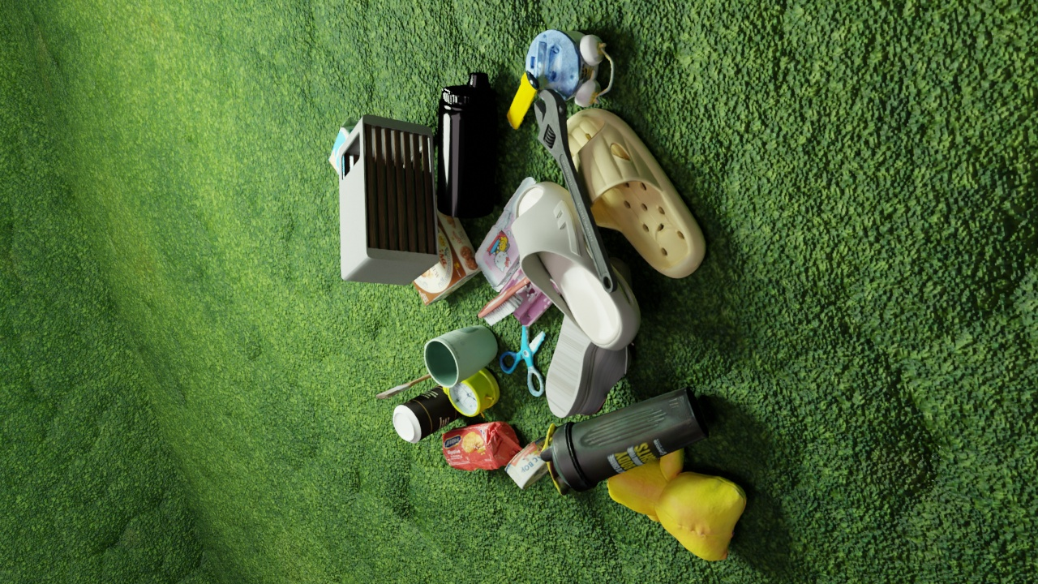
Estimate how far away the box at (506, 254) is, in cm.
110.6
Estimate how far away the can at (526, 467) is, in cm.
120.9
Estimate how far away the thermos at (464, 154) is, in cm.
108.6
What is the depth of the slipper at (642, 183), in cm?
93.4
